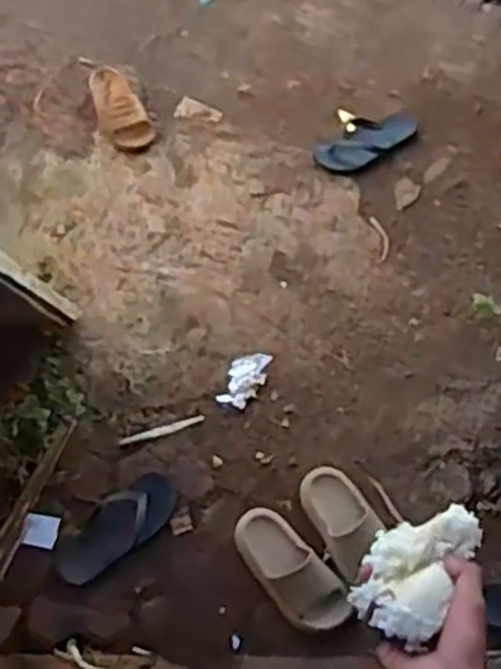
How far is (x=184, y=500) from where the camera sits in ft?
5.348

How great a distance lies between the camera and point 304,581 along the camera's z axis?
1.519 meters

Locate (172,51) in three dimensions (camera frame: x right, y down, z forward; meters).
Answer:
(-0.187, -0.688, 2.146)

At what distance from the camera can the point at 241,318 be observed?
181.3 centimetres

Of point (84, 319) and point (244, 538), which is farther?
point (84, 319)

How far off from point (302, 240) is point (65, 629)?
0.925 metres

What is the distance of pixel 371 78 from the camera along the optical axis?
2.076m

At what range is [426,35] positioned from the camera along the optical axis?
208.2cm

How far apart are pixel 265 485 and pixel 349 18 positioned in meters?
1.193

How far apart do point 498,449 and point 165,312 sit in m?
0.748

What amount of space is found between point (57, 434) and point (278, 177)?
2.548 feet

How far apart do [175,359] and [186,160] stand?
0.499m

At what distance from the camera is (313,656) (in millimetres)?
1481

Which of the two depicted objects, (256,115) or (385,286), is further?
(256,115)

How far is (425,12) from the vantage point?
6.913ft

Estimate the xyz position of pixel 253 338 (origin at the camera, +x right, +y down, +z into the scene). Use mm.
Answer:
(7, 10, 1795)

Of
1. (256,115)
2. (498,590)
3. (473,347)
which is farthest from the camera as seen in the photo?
(256,115)

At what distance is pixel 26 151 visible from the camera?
200.2 centimetres

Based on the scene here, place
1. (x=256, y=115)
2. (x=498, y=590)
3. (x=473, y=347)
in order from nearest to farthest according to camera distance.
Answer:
1. (x=498, y=590)
2. (x=473, y=347)
3. (x=256, y=115)

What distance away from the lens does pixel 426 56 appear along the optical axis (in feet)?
6.807

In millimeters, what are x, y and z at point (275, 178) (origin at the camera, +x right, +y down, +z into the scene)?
(60, -355, 1975)

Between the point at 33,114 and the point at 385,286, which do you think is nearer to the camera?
the point at 385,286

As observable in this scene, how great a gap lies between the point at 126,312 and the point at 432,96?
905 mm
